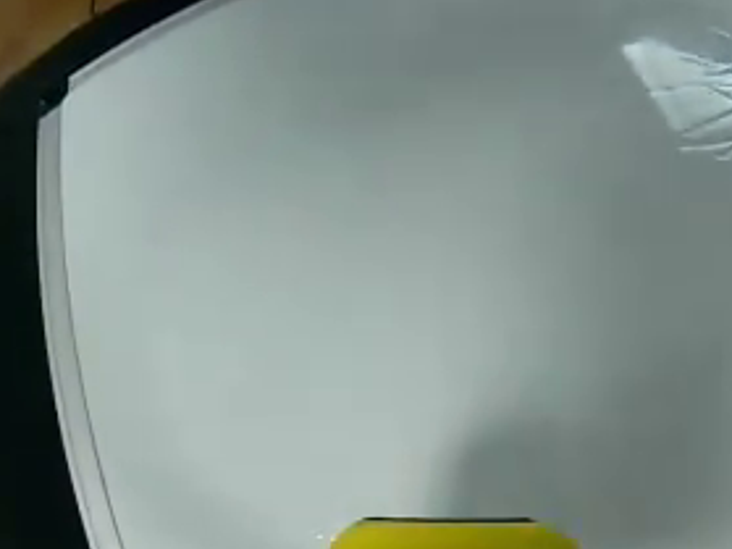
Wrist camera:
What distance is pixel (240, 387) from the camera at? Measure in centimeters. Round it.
20cm.
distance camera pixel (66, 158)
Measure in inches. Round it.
11in.
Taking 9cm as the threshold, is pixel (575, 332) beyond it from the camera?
Yes.
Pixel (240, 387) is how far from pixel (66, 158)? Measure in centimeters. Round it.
17cm.
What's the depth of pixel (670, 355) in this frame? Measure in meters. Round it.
0.17m.
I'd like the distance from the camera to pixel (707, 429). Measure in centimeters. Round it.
16cm.
